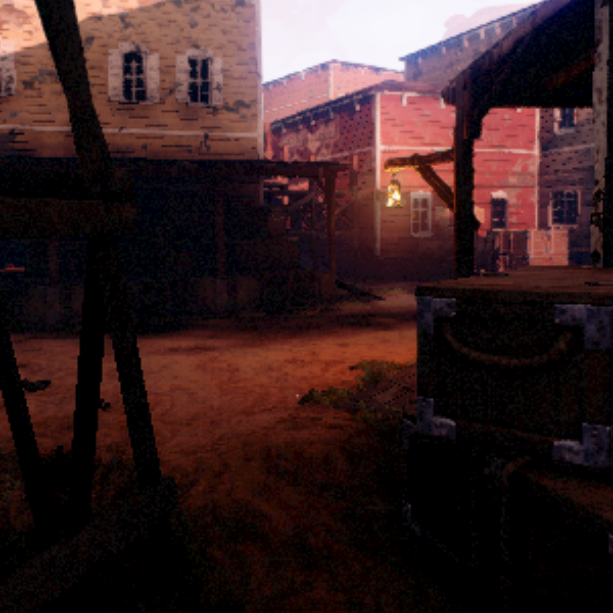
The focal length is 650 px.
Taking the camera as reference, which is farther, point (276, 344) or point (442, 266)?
point (442, 266)

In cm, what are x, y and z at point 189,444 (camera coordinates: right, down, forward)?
(-114, 130, 613)

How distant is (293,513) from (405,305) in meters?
13.4

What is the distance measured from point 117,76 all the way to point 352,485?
622 inches

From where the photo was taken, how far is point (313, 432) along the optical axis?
5.60 meters

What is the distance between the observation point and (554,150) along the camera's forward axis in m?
28.5

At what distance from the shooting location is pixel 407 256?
2569 centimetres

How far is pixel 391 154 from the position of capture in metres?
25.0

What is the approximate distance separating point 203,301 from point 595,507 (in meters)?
13.0

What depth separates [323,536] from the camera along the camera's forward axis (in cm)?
443

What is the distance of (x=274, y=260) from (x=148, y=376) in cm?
929

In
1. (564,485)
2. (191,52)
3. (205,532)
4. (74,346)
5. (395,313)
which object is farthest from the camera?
(191,52)

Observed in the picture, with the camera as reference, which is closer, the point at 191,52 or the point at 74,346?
the point at 74,346

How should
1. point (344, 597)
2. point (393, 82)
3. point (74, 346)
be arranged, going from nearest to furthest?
point (344, 597) < point (74, 346) < point (393, 82)

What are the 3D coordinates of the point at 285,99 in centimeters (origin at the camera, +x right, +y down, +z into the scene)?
(-189, -1582, 4936)

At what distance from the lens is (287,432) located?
5618 millimetres

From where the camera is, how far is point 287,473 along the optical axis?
5.11 m

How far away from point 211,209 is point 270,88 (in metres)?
34.0

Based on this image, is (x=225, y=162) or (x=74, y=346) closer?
(x=74, y=346)

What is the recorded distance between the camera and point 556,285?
3746mm

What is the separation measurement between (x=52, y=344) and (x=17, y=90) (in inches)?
328

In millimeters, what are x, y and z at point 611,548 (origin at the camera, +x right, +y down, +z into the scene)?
(1244, 1005, 2990)

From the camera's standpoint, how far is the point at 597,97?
19.2ft
